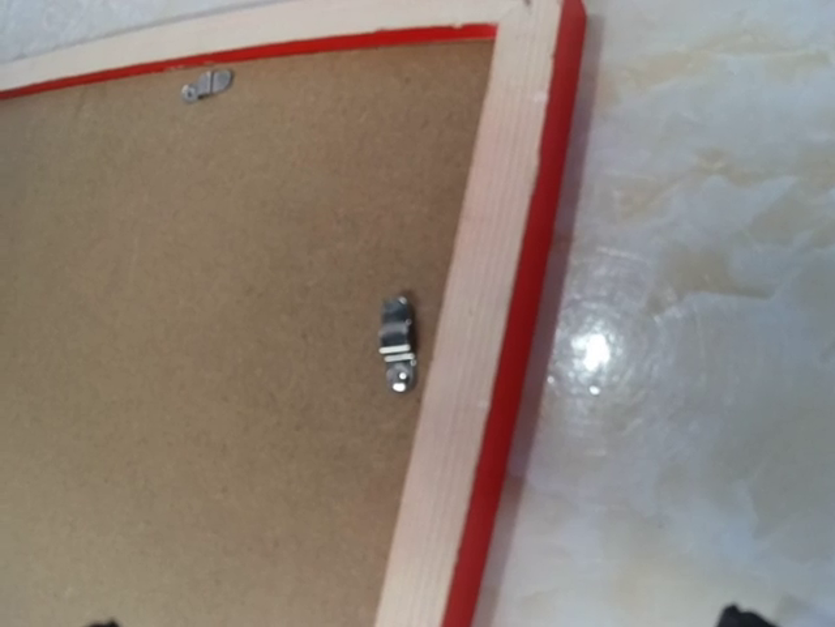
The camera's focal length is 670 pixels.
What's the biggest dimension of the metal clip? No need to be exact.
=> Roughly 2 centimetres
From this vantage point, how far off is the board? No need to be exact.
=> Roughly 20 centimetres
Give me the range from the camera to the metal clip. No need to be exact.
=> Roughly 16 centimetres
